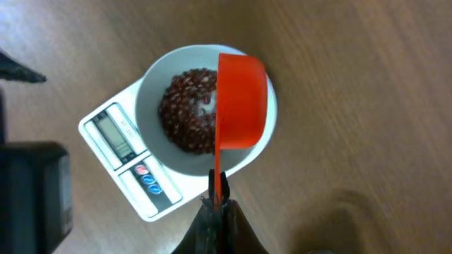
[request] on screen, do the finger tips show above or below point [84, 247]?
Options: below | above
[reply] above
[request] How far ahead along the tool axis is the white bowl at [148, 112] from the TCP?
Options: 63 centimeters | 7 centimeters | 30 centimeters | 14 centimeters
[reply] 14 centimeters
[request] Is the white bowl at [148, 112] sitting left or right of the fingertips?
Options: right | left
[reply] left
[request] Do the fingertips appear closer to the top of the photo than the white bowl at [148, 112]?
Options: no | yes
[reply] no
